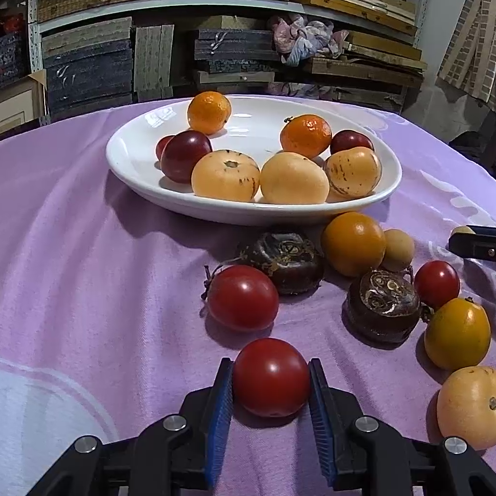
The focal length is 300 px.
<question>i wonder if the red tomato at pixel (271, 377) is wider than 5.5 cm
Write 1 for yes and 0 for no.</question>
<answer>0</answer>
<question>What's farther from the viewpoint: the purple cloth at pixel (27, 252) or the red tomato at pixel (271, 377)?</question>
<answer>The purple cloth.</answer>
